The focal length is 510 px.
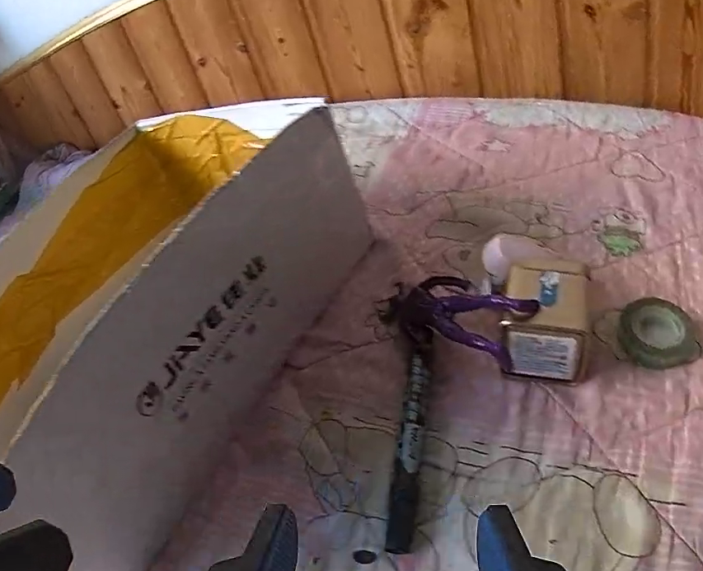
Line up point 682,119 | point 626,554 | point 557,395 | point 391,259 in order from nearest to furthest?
point 626,554, point 557,395, point 391,259, point 682,119

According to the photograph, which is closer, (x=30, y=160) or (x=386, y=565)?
(x=386, y=565)

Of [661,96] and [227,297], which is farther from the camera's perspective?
[661,96]

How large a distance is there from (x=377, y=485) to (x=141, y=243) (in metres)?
0.333

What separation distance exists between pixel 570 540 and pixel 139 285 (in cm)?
22.6

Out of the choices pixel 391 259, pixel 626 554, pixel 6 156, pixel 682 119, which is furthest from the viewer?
pixel 6 156

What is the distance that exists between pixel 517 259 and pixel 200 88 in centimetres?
54.6

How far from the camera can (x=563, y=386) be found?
9.96 inches

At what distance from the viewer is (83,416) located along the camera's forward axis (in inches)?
7.62

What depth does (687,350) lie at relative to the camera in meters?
0.240

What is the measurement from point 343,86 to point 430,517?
511 mm

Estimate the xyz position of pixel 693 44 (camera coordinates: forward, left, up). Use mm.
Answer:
(386, -330, 266)

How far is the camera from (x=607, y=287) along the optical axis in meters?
0.296

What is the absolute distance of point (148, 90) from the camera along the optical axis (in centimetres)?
67.1

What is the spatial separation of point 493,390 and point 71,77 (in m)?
0.790

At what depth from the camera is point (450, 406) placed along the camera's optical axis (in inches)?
10.35

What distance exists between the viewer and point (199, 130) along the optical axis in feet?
1.264

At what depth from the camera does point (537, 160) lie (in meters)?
0.416

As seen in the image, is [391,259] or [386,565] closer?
[386,565]

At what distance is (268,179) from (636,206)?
0.269m

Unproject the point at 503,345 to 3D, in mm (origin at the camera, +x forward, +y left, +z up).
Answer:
(250, -78, -29)

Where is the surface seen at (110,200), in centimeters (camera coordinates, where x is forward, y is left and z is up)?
(41.8, 21.6, 8.4)

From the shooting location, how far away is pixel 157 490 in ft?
0.775
